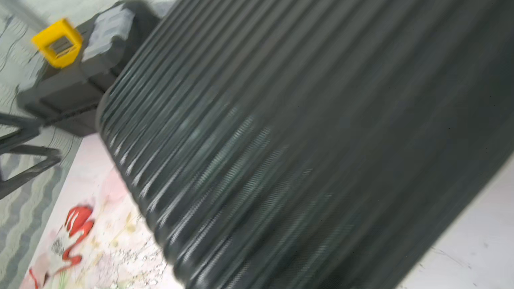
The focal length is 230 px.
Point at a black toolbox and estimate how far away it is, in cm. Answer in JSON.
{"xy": [59, 94], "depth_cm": 53.1}
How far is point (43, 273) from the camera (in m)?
0.584
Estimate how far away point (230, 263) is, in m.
0.163
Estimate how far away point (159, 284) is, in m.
0.431
